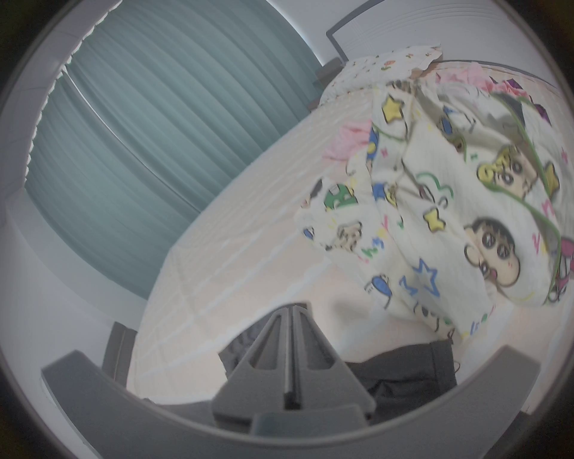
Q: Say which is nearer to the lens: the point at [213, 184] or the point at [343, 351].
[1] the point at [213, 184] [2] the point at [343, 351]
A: [2] the point at [343, 351]
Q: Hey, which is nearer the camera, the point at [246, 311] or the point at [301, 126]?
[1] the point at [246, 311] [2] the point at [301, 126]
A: [1] the point at [246, 311]
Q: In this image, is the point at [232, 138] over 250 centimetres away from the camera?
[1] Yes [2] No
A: [2] No
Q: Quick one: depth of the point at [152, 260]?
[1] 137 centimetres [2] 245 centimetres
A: [1] 137 centimetres
